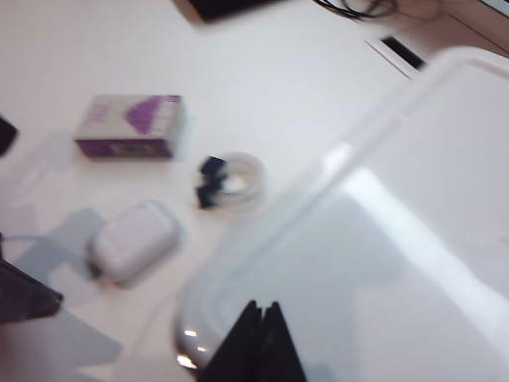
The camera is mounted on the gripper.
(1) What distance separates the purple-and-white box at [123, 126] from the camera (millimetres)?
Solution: about 364 mm
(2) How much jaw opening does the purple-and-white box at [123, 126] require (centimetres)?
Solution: about 5.4 cm
